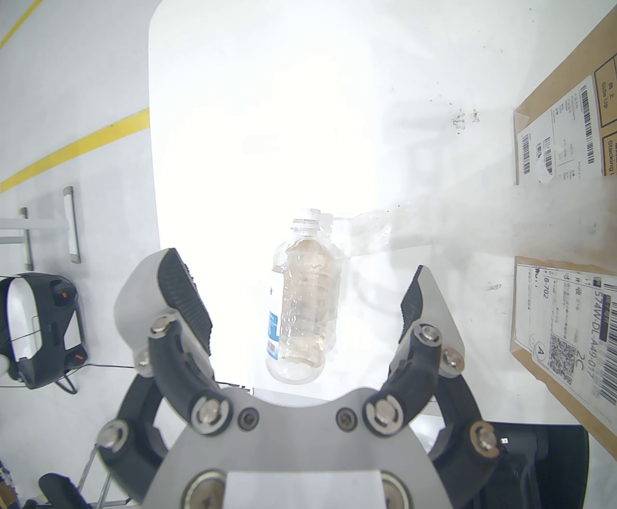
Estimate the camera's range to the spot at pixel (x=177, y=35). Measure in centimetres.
31

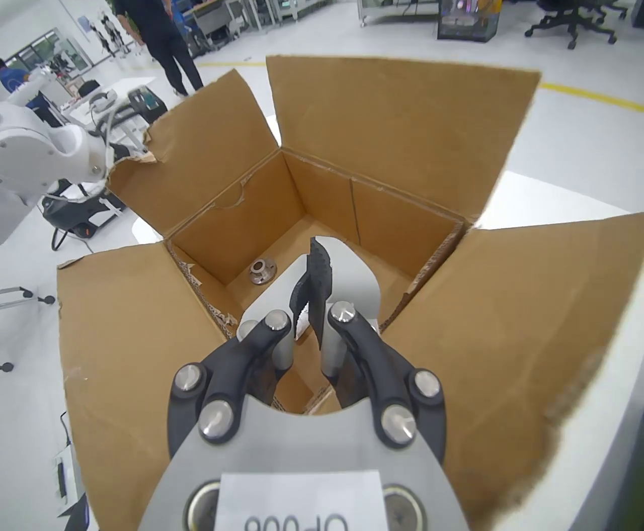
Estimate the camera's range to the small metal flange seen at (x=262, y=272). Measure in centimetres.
43

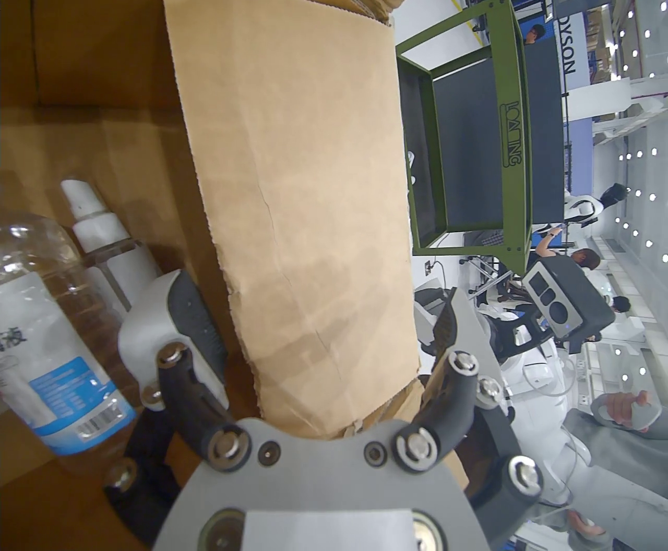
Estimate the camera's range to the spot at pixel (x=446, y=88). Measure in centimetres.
112

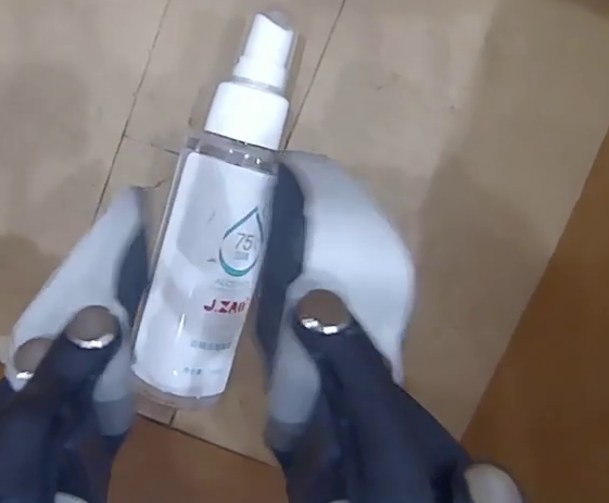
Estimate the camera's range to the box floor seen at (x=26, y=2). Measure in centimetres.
18

